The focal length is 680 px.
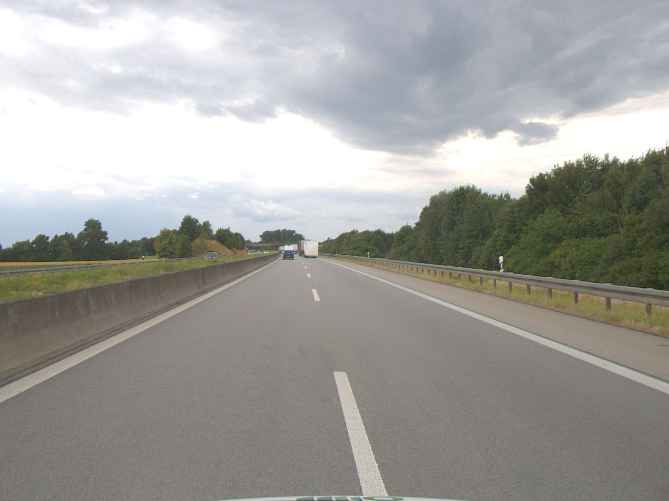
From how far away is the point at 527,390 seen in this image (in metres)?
7.44

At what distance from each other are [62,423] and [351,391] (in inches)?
117

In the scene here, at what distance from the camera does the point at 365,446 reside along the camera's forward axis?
533cm

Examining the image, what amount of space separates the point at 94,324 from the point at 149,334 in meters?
0.97

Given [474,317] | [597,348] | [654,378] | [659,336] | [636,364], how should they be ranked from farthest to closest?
[474,317] > [659,336] > [597,348] > [636,364] > [654,378]

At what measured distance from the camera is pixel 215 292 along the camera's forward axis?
23497 mm

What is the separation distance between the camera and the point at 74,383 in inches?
298

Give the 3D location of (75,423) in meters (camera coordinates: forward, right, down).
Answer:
(5.88, -2.28, 1.45)

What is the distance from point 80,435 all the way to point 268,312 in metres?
11.0

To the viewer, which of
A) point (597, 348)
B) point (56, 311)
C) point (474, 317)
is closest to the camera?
point (56, 311)

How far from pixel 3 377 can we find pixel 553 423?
235 inches

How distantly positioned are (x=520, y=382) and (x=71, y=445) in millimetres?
5125

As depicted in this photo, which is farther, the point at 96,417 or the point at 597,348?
the point at 597,348

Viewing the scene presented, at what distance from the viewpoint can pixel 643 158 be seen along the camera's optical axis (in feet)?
256

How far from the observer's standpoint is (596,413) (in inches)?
256

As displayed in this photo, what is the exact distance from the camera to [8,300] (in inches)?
350

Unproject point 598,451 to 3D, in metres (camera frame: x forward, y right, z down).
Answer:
(5.23, 2.01, 1.47)

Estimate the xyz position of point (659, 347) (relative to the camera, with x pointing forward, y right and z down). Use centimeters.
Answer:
(1095, 519, 148)

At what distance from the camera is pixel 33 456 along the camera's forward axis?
16.3ft

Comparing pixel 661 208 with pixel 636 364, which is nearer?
pixel 636 364

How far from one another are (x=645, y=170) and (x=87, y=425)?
70130 mm

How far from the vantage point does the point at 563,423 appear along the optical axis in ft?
19.9
